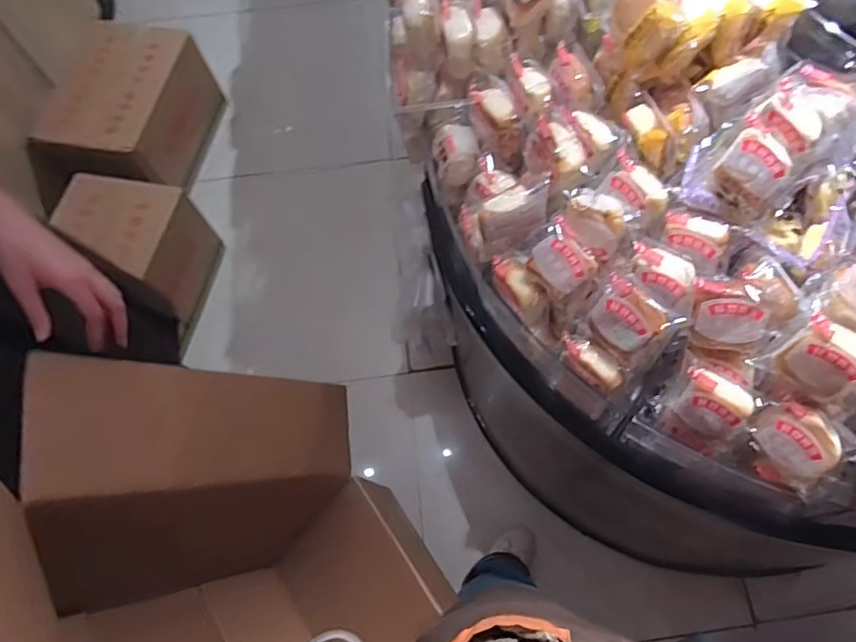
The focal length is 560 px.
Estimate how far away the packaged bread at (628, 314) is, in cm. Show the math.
Endpoints: (605, 284), (664, 333)
Physical span ≈ 9.7 cm
Apparent span = sqrt((664 - 605)^2 + (333 - 284)^2) = 77 px
Depth = focal length * physical span / apparent span = 560 * 9.7 / 77 = 70.5 cm
